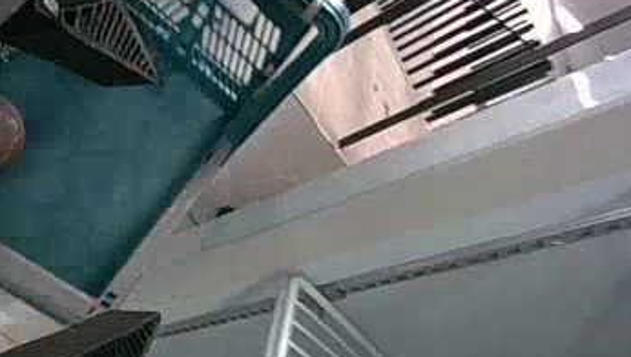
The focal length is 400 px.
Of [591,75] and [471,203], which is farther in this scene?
[471,203]

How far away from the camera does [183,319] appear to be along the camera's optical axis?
41.2cm

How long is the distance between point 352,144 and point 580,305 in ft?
2.896

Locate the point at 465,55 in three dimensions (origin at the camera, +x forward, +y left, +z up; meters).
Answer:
(2.904, -1.076, 0.884)

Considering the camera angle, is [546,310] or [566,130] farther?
[546,310]

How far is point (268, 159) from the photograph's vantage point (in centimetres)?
112.0

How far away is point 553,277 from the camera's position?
29.7 cm

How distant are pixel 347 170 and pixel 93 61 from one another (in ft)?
0.606

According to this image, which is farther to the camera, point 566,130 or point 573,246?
point 573,246

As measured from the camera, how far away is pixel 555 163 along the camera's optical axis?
0.759 ft

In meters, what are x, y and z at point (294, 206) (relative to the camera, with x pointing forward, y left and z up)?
(0.303, 0.016, -0.022)

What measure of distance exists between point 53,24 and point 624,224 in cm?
31.4

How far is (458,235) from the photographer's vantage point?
0.918ft

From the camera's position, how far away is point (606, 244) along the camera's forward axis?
0.879 feet

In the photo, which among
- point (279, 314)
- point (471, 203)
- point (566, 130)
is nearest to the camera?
point (566, 130)

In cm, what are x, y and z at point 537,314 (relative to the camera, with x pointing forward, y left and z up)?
(33.1, -18.4, -11.3)

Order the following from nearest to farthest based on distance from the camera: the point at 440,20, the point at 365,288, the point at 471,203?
the point at 471,203 → the point at 365,288 → the point at 440,20

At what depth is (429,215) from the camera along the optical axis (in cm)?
27.2

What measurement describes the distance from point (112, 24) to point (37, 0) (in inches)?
1.54

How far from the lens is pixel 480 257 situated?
0.290 m

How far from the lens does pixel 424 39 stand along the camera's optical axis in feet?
9.596

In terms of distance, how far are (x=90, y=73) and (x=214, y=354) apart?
0.392m

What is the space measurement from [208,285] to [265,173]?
0.800 meters
